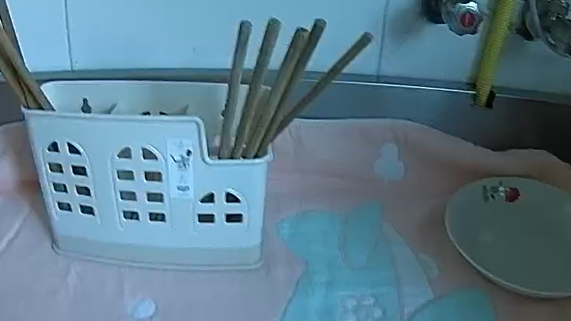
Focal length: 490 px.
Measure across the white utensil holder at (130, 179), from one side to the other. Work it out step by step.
Real size ≈ 15.5 cm
Edge pixels: (145, 266), (149, 82)
Size in the image = √((149 - 145)² + (266 - 82)²) = 184 px
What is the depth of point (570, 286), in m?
0.375
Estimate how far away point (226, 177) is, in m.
0.367
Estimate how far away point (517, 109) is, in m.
0.501
